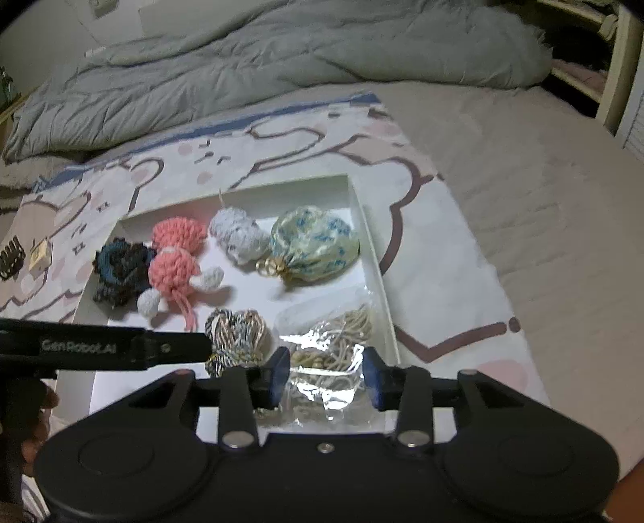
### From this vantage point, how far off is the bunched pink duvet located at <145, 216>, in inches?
No bunched pink duvet in this image.

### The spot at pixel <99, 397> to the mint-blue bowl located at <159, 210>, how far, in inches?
No mint-blue bowl in view.

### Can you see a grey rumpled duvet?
Yes.

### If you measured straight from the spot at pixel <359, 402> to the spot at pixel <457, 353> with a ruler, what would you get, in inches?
4

